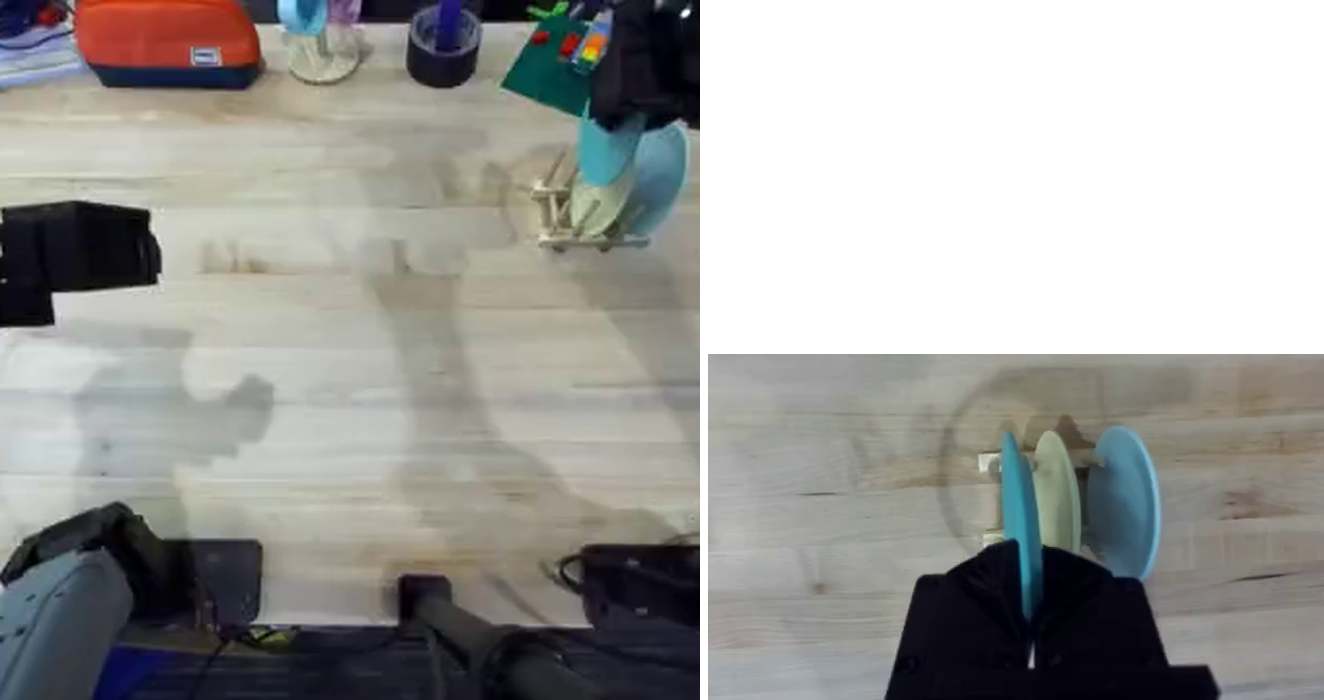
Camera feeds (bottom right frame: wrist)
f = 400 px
The z-distance from the camera to the dish rack located at (989, 463) is 32.3 cm.
The estimated depth of the pale blue plate located at (1127, 510) from the camera is 26.4 cm.
In camera coordinates, pixel (899, 565) has a depth of 35.4 cm.
The depth of pixel (842, 602) is 35.9 cm.
In this image, the depth of pixel (1262, 582) is roughly 37.0 cm.
